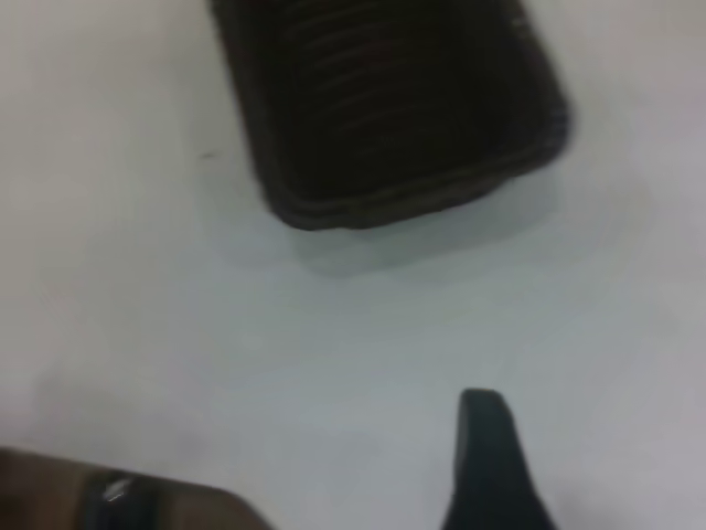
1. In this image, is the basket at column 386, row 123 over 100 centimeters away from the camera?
No.
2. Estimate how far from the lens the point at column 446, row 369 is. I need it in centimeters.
Its depth is about 45.9 centimeters.
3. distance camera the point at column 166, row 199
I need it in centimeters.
52.9 centimeters from the camera.
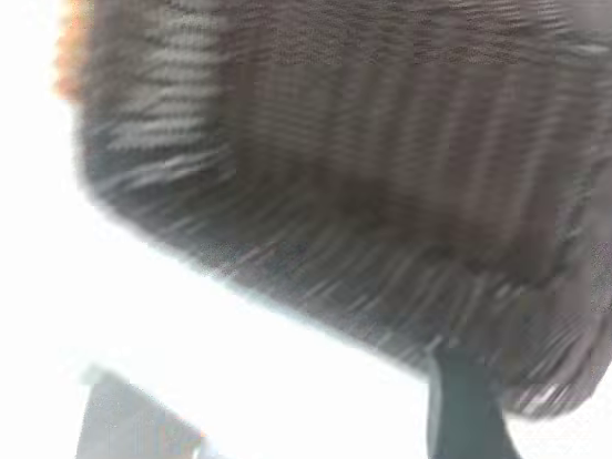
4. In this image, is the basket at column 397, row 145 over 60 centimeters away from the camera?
No.
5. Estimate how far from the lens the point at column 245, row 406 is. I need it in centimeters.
Its depth is about 47.7 centimeters.
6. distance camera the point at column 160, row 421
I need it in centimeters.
51.2 centimeters from the camera.
